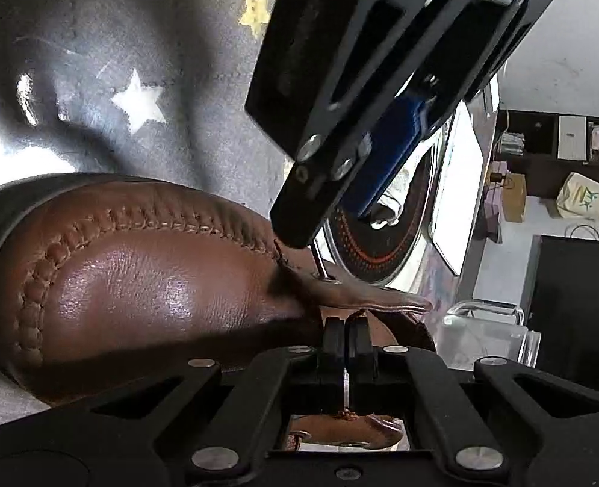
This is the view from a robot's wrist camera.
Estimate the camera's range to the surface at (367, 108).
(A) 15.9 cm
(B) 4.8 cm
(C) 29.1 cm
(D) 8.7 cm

D

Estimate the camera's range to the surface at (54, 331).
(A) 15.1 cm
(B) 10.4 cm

B

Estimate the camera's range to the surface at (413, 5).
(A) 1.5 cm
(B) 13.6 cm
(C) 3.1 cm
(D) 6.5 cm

D

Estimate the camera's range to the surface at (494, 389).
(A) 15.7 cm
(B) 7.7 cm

B

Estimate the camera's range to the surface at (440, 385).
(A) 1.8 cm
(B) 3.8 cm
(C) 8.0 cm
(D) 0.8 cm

C

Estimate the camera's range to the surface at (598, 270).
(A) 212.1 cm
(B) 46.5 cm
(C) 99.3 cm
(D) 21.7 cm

A

